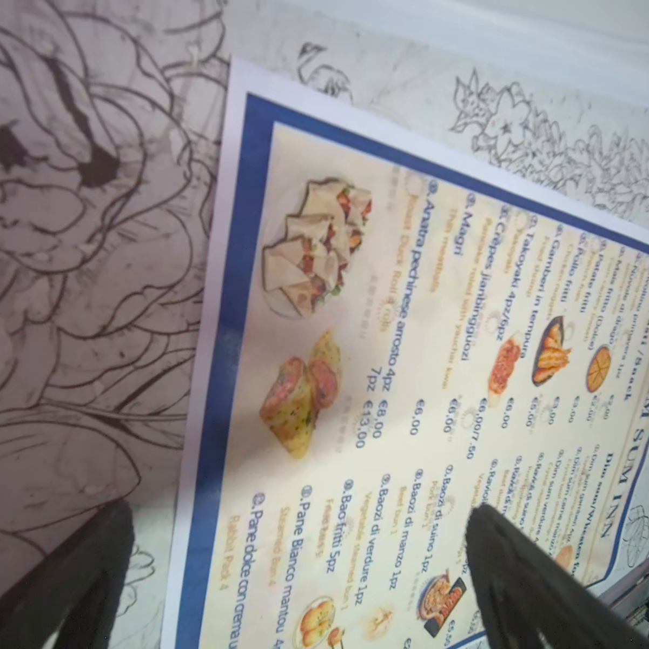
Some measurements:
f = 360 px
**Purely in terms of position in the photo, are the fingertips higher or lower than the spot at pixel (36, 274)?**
Lower

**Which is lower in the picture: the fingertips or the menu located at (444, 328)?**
The fingertips

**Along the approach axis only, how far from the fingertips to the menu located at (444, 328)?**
56 millimeters

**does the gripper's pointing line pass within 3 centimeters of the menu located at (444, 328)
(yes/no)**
No

